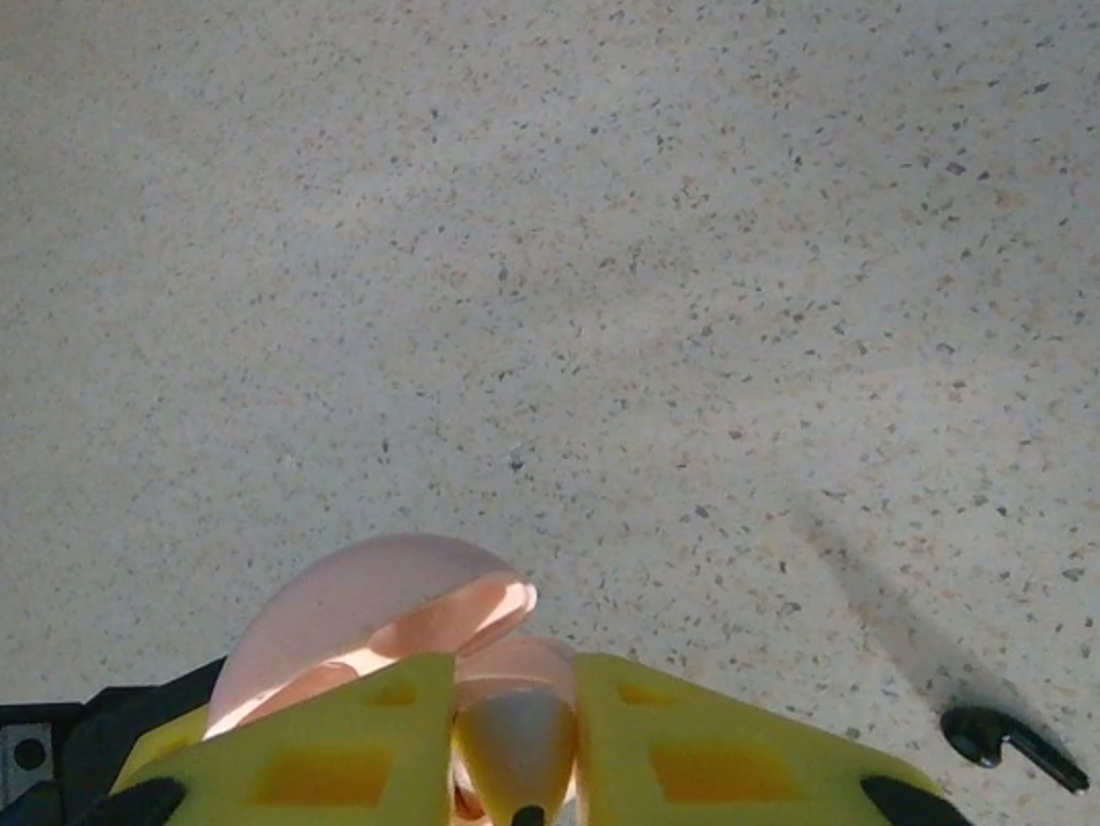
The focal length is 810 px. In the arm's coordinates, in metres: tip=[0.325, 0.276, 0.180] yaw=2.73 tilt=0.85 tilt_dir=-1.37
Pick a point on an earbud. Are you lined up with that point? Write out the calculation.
Earbud: pixel (517, 761)
Where the gripper would land if it went straight down: (516, 695)
Offset right in the image ≈ 0.007 m
Offset up in the image ≈ -0.004 m
Image right, in the arm's axes = (cos(yaw), sin(yaw)) = (cos(2.73), sin(2.73)) = (-0.916, 0.400)
Image up, in the arm's axes = (-sin(yaw), cos(yaw)) = (-0.400, -0.916)
Move = offset right × image right + offset up × image up = 0.007 × (-0.916, 0.400) + (-0.004) × (-0.400, -0.916) = (-0.005, 0.006) m
Target = tip + move = (0.325, 0.276) + (-0.005, 0.006) = (0.320, 0.282) m
Length of the move = √((-0.005)² + 0.006²) = 0.008 m
Lined up (within 0.02 m)? 0.008 < 0.02, so yes
